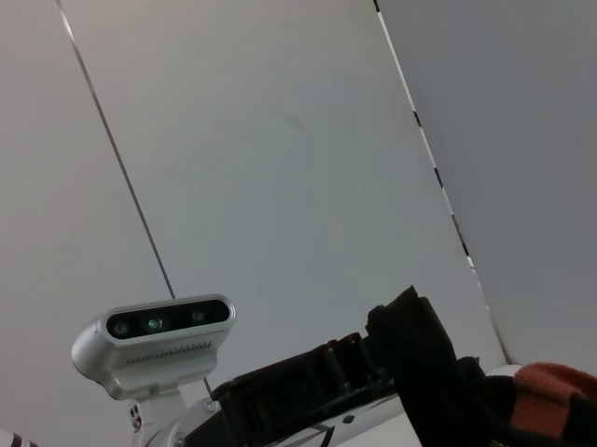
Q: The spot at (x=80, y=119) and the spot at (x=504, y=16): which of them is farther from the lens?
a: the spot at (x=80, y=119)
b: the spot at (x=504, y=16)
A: a
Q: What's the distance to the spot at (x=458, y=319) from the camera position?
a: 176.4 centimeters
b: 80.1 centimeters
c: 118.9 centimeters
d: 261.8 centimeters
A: b
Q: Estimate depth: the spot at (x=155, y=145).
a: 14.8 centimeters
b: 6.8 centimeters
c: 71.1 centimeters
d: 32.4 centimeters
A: c
